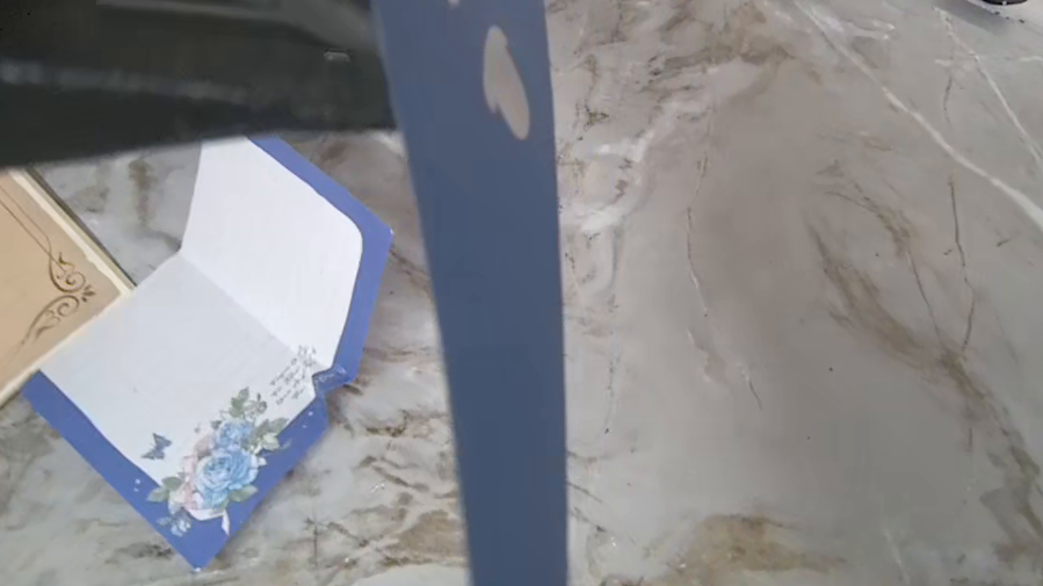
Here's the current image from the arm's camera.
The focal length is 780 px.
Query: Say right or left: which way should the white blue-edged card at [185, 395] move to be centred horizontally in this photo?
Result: right
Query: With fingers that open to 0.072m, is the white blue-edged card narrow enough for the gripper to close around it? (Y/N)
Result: N.
